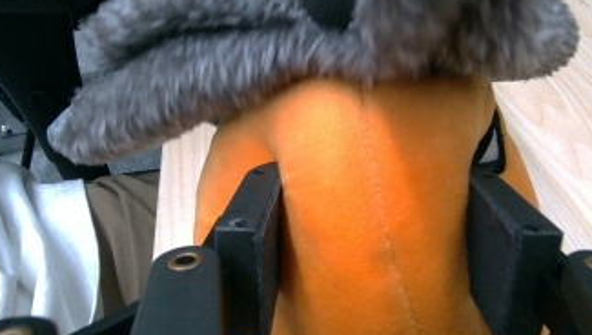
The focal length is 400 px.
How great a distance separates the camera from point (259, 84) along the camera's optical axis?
0.339 feet

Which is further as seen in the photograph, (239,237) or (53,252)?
(53,252)

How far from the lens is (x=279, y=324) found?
9.4 cm

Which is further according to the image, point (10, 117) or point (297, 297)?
point (10, 117)

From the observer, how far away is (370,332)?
0.08 meters

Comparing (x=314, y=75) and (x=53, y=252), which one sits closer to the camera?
(x=314, y=75)

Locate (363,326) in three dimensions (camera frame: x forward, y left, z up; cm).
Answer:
(8.0, -1.4, -3.2)

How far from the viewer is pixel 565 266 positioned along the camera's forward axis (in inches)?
2.50

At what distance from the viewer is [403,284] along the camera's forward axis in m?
0.08

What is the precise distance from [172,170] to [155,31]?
0.481 feet

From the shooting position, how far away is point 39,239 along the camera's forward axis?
11.29 inches

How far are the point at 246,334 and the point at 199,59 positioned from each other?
69 millimetres

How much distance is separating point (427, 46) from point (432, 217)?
38 millimetres

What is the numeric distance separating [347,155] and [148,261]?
270mm

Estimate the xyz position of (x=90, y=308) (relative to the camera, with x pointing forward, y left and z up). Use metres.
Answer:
(0.277, 0.137, -0.095)

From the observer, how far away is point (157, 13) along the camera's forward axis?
10.6 centimetres

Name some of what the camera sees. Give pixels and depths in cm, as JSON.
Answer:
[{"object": "orange plush toy", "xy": [372, 192], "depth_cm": 7.8}, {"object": "grey fuzzy cloth", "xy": [308, 35], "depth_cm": 9.4}]

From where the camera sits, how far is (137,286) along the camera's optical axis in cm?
30.1
